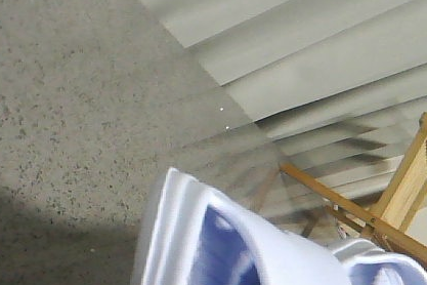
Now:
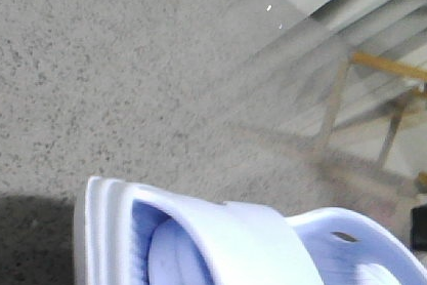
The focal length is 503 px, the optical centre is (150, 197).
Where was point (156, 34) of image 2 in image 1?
[122, 113]
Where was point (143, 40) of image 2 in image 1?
[111, 116]
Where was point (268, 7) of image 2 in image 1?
[221, 108]
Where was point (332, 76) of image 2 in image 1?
[261, 179]
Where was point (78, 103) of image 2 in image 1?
[46, 159]
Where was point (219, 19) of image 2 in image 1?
[178, 111]
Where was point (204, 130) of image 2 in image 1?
[143, 204]
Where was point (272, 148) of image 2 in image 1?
hidden
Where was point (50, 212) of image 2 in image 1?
[2, 248]
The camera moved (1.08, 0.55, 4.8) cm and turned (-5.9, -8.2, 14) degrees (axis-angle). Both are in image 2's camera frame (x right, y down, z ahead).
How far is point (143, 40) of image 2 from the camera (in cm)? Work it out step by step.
Same point in image 1: (111, 116)
Lens distortion: small
With the camera's turn undone = (111, 116) rotated by (5.9, 8.2, -14) degrees = (157, 66)
Shift in y = 66 − 40 = 26 px
Pixels from centre = 66 − 197 = -131 px
Depth = (focal length × move down − pixels from centre × move ahead) ÷ shift = (503 × 0.55 − (-131) × 4.8) ÷ 26 = (276.65 − (-628.8)) ÷ 26 = 905.45 ÷ 26 = 34.8 cm
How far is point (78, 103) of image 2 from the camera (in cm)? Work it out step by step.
Same point in image 1: (46, 159)
Lens distortion: small
With the camera's turn undone = (46, 159) rotated by (5.9, 8.2, -14) degrees = (106, 126)
Shift in x = 106 − 78 = 28 px
Pixels from centre = 106 − 150 = -44 px
Depth = (focal length × move right − pixels from centre × move ahead) ÷ shift = (503 × 1.08 − (-44) × 4.8) ÷ 28 = (543.24 − (-211.2)) ÷ 28 = 754.44 ÷ 28 = 26.9 cm
